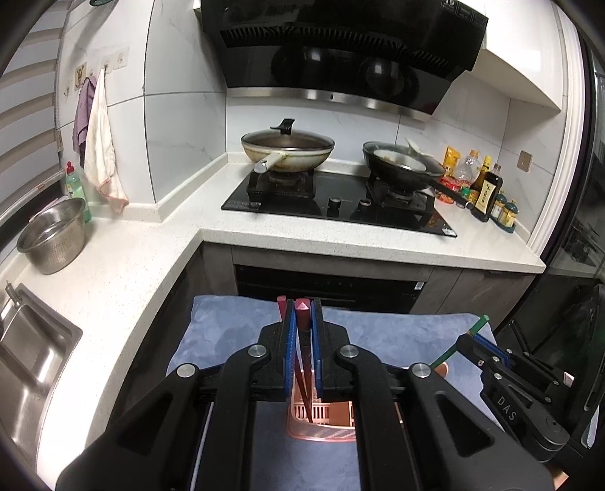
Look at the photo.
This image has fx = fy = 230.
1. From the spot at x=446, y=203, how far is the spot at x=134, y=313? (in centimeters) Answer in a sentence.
A straight line from the spot at x=446, y=203 to the spot at x=134, y=313 would be 117.2 cm long.
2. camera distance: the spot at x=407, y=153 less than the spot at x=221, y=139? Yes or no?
Yes
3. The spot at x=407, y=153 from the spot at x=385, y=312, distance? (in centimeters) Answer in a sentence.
The distance of the spot at x=407, y=153 from the spot at x=385, y=312 is about 59.4 cm.
